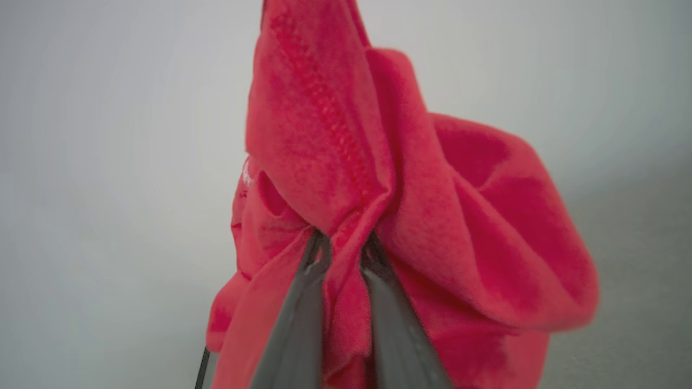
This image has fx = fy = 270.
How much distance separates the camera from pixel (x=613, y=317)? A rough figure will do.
Approximately 29 centimetres

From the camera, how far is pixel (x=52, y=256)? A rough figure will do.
Approximately 44 centimetres

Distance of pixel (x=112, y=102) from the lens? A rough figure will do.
Approximately 44 centimetres

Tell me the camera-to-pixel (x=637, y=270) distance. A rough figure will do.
Approximately 32 centimetres

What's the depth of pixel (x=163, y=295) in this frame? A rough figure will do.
Approximately 63 centimetres

